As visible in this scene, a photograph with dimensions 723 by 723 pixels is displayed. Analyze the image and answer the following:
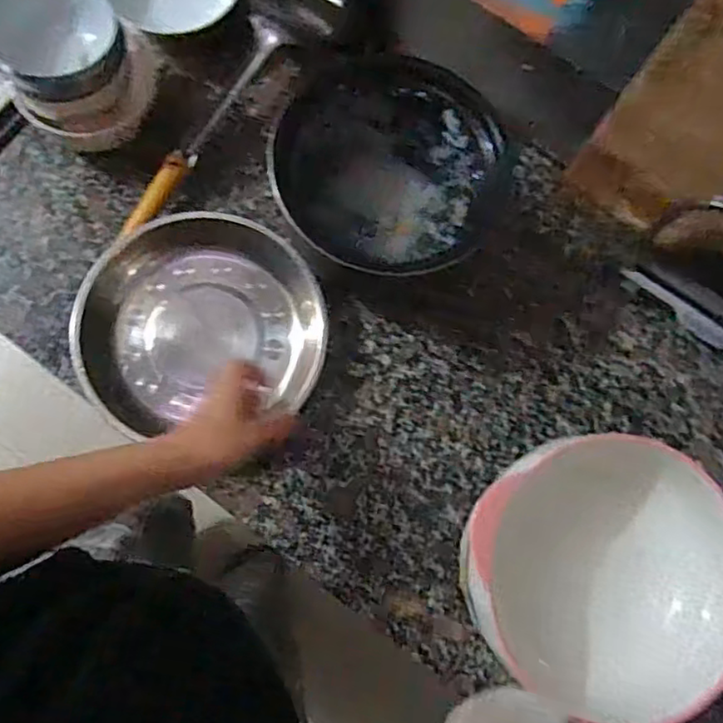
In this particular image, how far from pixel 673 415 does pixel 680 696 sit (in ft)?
0.878

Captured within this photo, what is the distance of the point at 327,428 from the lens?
2.012 ft

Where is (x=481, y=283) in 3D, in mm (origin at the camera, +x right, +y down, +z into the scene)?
(119, -78, 657)

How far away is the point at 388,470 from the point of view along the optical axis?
61.0 cm

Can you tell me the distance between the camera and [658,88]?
1.650ft

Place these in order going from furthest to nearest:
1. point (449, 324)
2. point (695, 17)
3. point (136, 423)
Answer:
1. point (449, 324)
2. point (136, 423)
3. point (695, 17)

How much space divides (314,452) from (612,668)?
0.296 meters

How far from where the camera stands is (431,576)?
1.942ft

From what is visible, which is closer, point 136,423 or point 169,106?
point 136,423

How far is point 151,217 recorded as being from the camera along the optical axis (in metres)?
0.610

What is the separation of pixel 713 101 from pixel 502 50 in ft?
0.800

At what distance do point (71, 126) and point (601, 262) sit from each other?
0.540m

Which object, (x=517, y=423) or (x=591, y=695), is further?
(x=517, y=423)

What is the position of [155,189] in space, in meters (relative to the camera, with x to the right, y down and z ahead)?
(-0.202, -0.167, 0.609)

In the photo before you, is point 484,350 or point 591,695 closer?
point 591,695

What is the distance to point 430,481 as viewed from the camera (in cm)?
61.1

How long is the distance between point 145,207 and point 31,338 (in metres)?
0.168

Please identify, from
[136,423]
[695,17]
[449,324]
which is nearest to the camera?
[695,17]

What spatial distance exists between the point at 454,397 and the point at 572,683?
25.7 centimetres

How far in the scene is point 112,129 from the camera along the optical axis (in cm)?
59.3

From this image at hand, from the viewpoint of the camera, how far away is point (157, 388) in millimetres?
598

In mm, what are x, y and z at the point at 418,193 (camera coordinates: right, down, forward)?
(53, -164, 631)

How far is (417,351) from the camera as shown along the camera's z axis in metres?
0.639
